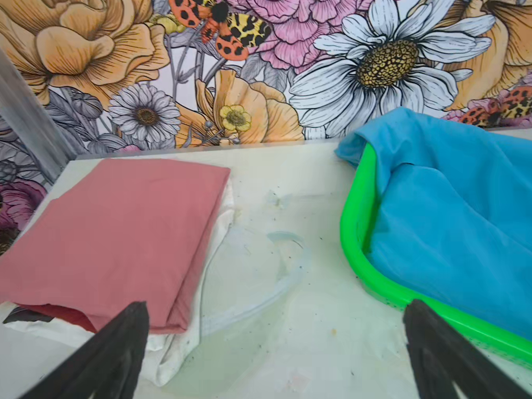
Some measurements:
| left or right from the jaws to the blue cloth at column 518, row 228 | right |
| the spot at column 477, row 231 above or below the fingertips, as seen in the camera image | above |
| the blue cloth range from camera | 354 mm |
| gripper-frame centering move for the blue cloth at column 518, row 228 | 322 mm right, 140 mm down |
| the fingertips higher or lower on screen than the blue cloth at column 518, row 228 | lower |
